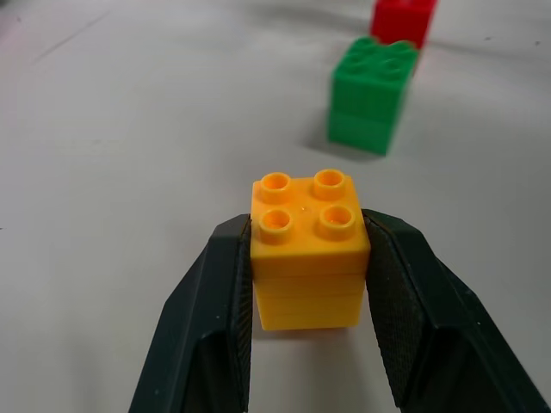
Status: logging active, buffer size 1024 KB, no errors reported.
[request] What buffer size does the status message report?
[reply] 1024 KB
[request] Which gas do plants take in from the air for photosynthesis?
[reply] Carbon dioxide
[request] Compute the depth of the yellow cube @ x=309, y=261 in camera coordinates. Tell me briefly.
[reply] Estimated at 8.5 centimeters.
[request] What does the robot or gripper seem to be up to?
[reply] It seems to be grasping a toy building block, perhaps to pick it up or put it down.
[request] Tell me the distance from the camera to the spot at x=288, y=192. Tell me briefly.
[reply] Roughly 9.8 centimeters.
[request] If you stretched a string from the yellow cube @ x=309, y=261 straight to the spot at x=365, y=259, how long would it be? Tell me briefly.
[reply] Looks like 1.4 centimeters.
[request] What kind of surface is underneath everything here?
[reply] A plain, pale grey-white surface
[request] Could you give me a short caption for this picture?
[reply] A yellow-orange studded block sits between two dark gripper fingers, with green and red blocks behind it.
